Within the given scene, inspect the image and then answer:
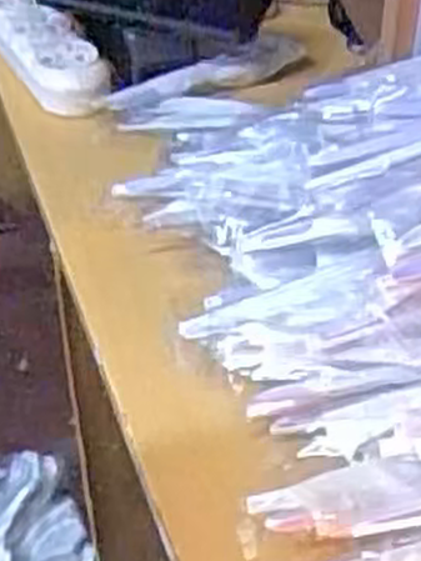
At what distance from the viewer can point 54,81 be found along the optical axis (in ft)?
2.333

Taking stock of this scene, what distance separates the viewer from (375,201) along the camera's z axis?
1.704 feet

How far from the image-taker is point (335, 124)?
57.4cm

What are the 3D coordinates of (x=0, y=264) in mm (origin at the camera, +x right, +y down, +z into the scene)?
(-282, -22, 1380)

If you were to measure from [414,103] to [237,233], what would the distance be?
12.4 cm

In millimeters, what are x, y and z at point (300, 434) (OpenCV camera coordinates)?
(44, 76, 491)

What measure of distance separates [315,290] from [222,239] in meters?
0.074

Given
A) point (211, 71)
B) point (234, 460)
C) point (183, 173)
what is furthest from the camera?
point (211, 71)

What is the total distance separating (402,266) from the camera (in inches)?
18.25

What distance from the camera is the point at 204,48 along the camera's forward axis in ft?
2.376

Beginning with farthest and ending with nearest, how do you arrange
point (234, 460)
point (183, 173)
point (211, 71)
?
1. point (211, 71)
2. point (183, 173)
3. point (234, 460)

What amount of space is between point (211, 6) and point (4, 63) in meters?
0.164

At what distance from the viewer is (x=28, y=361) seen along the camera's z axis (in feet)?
4.200

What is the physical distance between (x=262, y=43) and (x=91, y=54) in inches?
5.16

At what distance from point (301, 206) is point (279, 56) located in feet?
0.852

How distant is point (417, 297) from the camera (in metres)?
0.465

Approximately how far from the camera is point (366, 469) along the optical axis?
1.475 feet

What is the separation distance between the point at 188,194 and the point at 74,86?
0.482 ft

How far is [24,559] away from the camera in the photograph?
106.2 cm

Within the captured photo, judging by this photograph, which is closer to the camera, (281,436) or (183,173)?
(281,436)

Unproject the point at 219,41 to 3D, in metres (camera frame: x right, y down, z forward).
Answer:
(0.007, -0.173, 0.728)

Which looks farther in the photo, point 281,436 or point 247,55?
point 247,55
